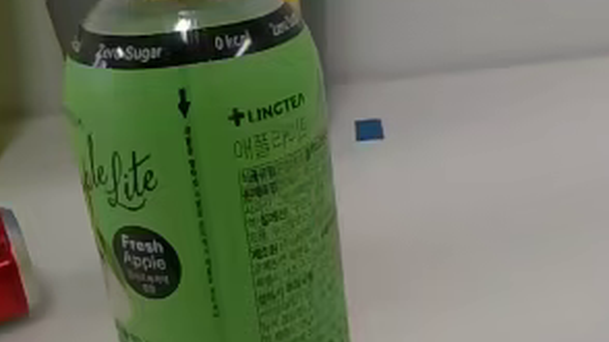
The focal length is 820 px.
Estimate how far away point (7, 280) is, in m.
0.358
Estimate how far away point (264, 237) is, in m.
0.185
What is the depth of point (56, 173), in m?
0.537
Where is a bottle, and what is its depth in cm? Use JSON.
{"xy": [199, 123], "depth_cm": 17.1}
